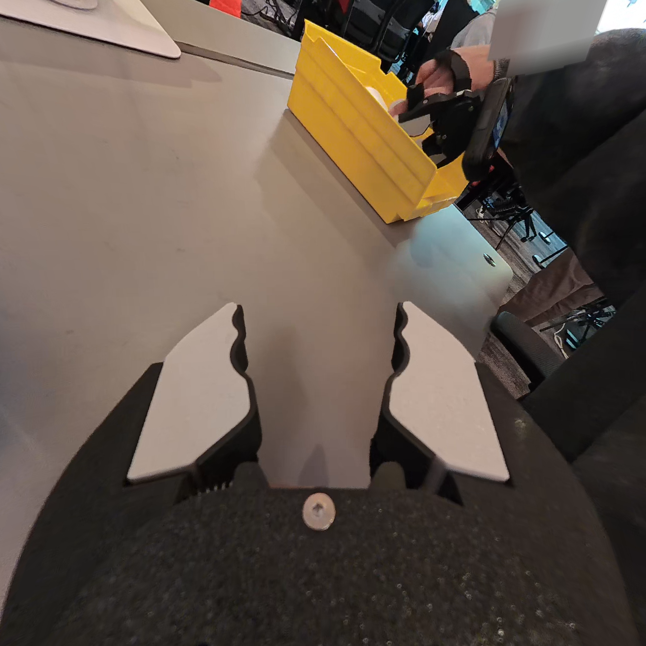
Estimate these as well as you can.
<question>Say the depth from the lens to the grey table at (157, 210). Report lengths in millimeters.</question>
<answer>229</answer>
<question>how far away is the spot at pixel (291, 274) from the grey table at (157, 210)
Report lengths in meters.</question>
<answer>0.125</answer>
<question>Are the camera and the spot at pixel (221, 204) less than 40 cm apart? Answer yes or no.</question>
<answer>Yes</answer>
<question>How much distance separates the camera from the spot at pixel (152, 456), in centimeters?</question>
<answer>6.2</answer>
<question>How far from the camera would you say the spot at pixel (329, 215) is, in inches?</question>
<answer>14.0</answer>
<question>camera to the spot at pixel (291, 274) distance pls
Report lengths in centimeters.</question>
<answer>27.0</answer>
